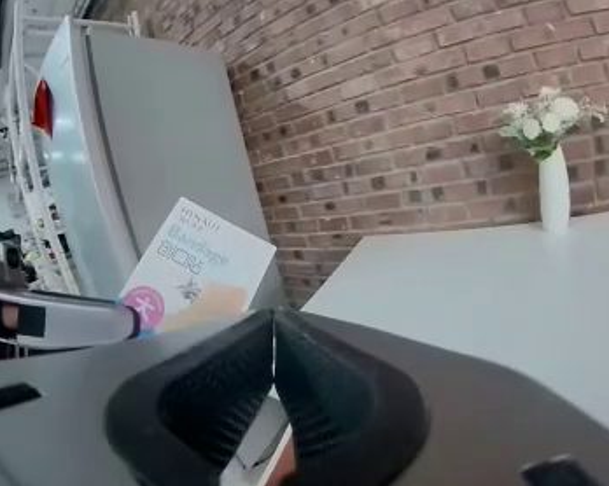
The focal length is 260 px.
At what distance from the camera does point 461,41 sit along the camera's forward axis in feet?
1.66

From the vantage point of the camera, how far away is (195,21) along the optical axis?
81.9 cm

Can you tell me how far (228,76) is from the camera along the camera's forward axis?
865 millimetres

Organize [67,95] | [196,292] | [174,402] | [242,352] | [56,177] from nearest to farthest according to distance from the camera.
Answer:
[174,402], [242,352], [196,292], [67,95], [56,177]

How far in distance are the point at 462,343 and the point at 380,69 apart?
2.236 ft

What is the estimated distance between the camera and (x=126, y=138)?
0.52 metres

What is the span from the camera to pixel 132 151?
532 millimetres

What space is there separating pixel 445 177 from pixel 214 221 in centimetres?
68.7

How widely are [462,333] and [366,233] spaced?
0.51m

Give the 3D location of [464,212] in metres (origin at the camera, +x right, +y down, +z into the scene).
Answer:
(0.451, -0.070, 0.697)

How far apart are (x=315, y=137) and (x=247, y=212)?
0.35 m

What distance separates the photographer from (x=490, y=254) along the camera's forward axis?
566 millimetres

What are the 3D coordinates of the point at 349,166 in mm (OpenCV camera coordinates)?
(143, -234, 804)

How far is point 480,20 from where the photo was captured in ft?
1.50

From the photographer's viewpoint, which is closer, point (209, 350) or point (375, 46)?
point (209, 350)

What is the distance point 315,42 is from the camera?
2.200 feet

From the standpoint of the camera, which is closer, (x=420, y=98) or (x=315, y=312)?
(x=315, y=312)

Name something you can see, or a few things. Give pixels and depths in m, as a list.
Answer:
- box [193,261]: 0.195 m
